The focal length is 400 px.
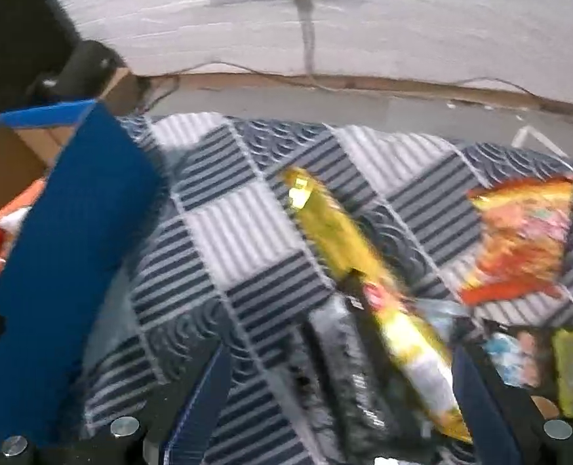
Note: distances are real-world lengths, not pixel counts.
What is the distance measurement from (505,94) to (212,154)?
701 mm

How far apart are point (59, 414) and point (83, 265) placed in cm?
13.2

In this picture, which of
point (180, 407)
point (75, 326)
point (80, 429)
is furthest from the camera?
point (75, 326)

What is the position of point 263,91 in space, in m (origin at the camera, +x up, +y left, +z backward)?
(0.355, 0.065, -0.979)

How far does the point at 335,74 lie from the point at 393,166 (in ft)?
2.168

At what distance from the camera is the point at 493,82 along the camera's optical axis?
738 mm

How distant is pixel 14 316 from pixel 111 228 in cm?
11.8

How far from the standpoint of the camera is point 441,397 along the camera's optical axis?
18.6 centimetres

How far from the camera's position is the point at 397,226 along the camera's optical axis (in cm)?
30.1

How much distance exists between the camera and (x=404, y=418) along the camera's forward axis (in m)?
0.184

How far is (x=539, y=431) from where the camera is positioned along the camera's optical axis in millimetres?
64

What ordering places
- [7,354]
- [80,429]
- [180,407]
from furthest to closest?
[80,429] → [7,354] → [180,407]

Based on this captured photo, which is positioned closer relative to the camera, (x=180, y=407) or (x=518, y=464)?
(x=518, y=464)

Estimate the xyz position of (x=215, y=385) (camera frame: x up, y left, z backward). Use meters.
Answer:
(-0.040, 0.020, -0.101)

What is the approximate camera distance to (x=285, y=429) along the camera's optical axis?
0.836ft

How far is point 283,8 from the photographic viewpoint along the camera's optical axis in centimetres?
77.2

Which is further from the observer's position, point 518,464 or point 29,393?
point 29,393

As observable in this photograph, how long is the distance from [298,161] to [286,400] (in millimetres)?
191

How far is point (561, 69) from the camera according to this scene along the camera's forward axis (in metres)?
0.632

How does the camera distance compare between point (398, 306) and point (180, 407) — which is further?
point (398, 306)

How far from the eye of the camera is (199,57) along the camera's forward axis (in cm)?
98.1

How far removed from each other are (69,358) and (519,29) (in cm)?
84.6

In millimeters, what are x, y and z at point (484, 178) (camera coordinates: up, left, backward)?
(44, -154, -289)
